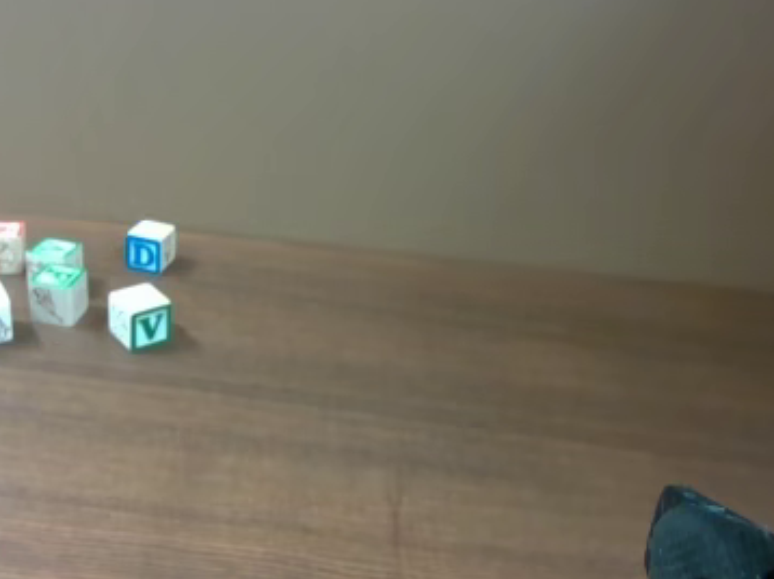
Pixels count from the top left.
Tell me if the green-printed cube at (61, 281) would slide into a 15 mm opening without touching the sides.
Nope
